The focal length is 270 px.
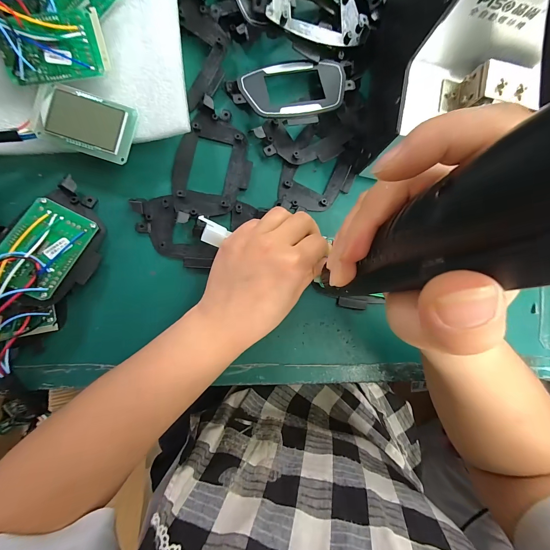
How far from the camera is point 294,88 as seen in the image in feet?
0.884

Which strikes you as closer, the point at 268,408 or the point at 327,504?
the point at 327,504

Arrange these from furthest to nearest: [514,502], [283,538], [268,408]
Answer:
[268,408], [514,502], [283,538]

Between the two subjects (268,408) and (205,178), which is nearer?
(205,178)

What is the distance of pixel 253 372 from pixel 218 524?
10.9 centimetres

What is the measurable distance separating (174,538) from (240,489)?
58mm

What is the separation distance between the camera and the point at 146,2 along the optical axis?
9.19 inches

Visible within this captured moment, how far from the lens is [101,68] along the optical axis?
22.7 cm

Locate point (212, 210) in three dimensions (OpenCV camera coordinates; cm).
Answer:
(-5.9, -6.1, 25.4)

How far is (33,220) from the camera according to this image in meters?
0.220

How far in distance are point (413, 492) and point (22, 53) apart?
19.60 inches

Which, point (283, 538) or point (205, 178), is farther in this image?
point (205, 178)

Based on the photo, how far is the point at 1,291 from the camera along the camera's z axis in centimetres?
20.3

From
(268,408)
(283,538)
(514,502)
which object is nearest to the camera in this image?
(283,538)

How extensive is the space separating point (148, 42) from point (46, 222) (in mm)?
178

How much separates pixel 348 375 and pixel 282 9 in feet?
1.138

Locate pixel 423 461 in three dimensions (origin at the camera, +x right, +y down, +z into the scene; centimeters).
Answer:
(22.4, 28.2, 40.4)

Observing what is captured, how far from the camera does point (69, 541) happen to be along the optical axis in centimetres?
17.0

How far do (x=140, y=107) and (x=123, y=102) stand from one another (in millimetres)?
15

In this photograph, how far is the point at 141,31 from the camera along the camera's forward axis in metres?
0.234

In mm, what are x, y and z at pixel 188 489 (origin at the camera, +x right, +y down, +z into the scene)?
(-70, 173, 215)

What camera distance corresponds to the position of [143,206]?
0.244 meters

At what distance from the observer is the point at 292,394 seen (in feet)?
1.144
